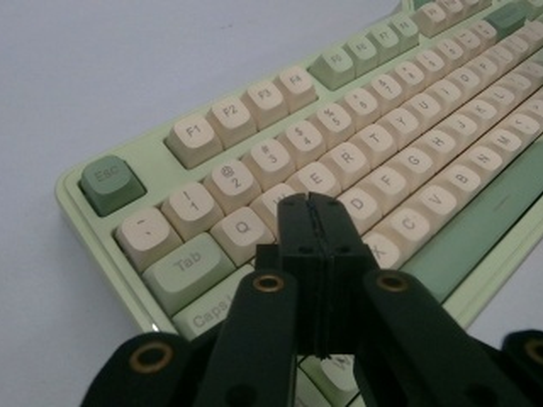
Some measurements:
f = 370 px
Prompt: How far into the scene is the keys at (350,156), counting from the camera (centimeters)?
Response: ~16.0 centimeters

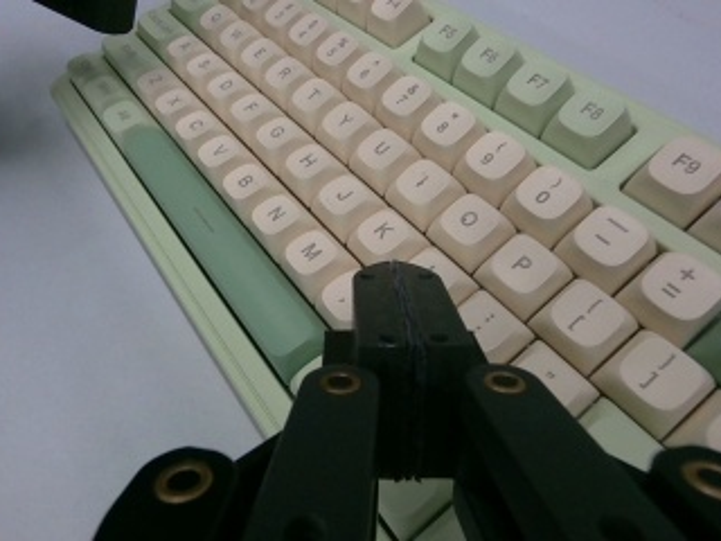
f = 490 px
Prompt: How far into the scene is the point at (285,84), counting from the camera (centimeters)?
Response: ~17.8 centimeters

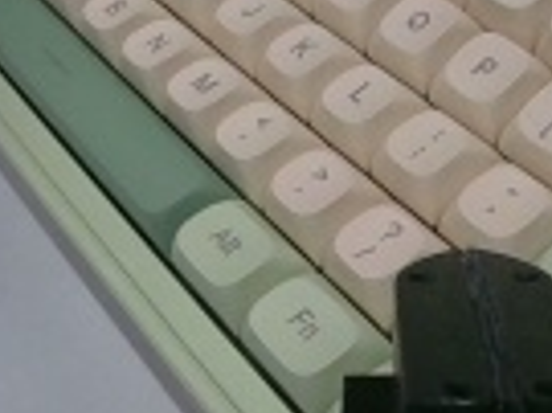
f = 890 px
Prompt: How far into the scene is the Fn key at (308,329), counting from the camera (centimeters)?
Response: ~14.2 centimeters

